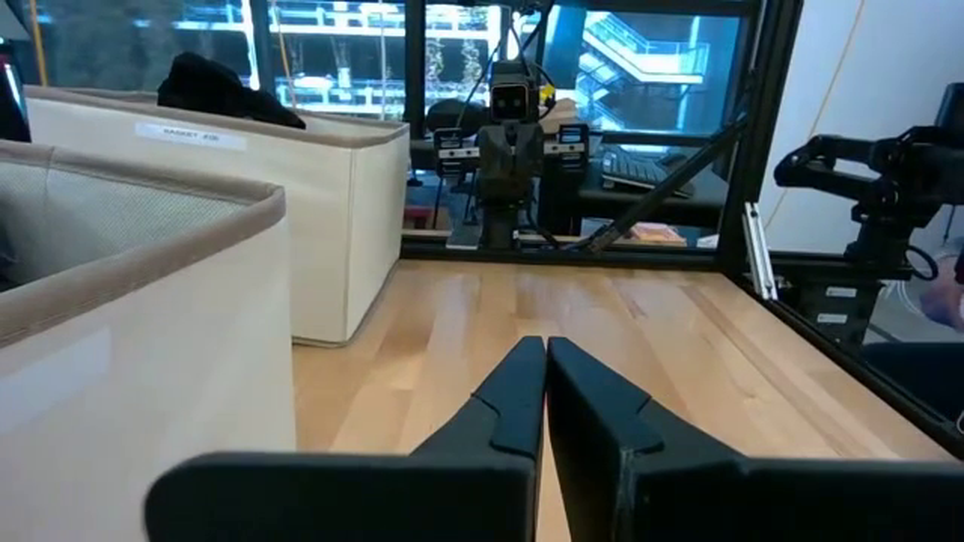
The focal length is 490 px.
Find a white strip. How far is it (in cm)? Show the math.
Position in the image: (51, 381)
Opposite edges: (42, 358), (65, 401)
Size in pixels = sqrt((65 - 42)^2 + (401 - 358)^2) = 49 px
True size ≈ 1.1 cm
Depth = focal length * true size / size in pixels = 490 * 1.1 / 49 = 11.0 cm
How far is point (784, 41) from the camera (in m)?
0.680
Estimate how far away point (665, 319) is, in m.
0.606
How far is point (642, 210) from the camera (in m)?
0.777
